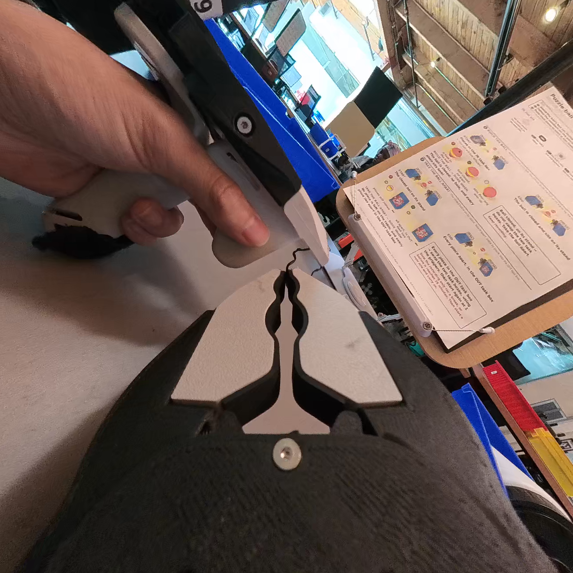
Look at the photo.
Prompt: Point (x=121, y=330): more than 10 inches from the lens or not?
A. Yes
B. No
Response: B.

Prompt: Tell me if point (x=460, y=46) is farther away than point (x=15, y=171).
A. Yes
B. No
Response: A.

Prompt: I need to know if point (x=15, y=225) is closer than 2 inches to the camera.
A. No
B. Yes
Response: A.

